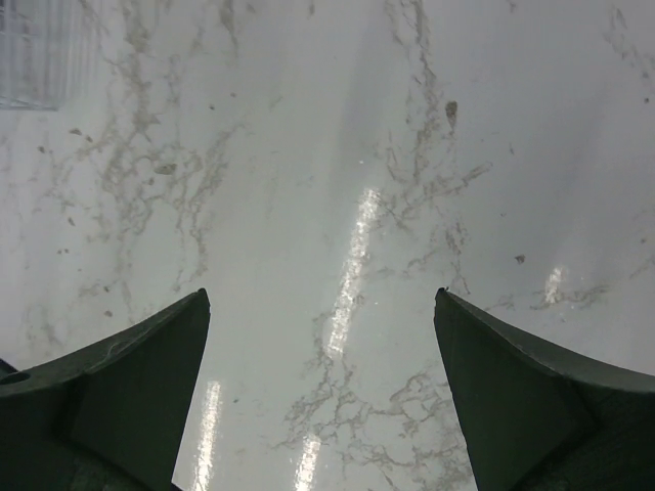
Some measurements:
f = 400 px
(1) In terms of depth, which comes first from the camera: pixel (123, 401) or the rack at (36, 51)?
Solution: pixel (123, 401)
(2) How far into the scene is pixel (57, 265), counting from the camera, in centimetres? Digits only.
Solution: 43.2
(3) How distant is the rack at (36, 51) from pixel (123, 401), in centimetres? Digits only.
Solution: 46.8
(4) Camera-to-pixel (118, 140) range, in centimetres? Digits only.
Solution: 36.7
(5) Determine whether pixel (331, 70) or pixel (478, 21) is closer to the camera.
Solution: pixel (478, 21)
